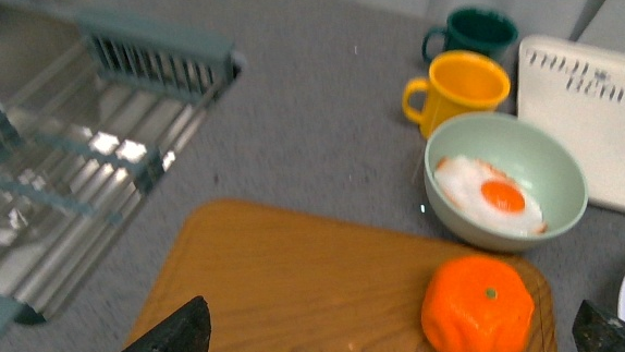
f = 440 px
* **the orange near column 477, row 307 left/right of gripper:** right
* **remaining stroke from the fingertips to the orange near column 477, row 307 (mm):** 127
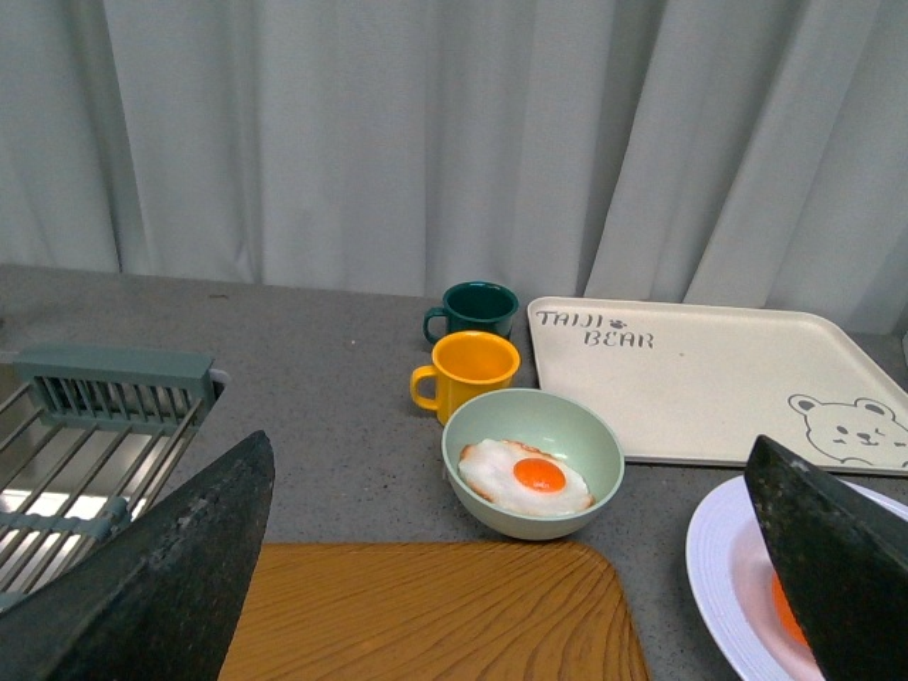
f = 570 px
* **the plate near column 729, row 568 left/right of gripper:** right
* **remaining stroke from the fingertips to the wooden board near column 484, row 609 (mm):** 147
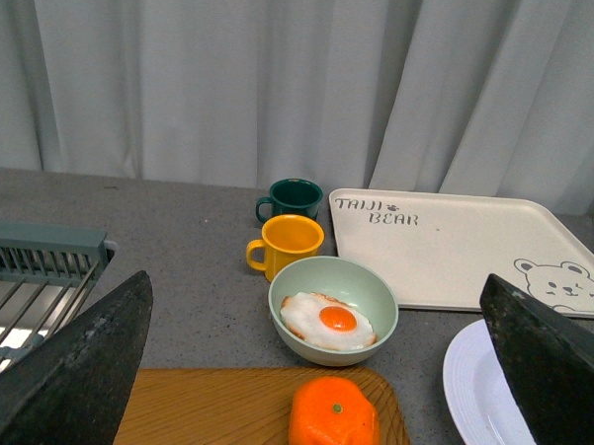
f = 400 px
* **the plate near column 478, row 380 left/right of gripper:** right
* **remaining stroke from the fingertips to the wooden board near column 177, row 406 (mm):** 138
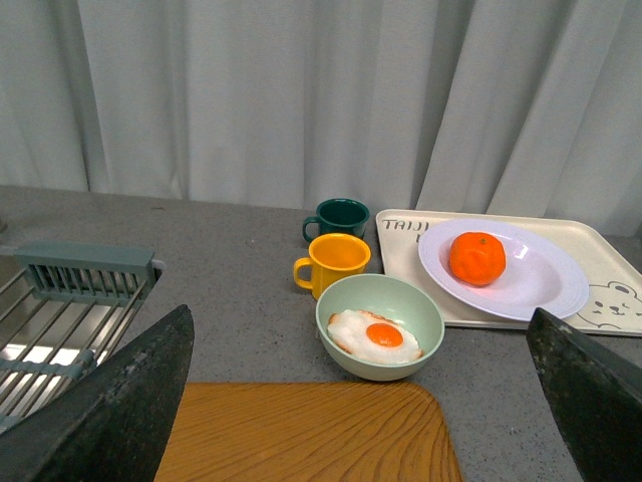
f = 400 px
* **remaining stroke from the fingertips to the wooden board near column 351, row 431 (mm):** 147
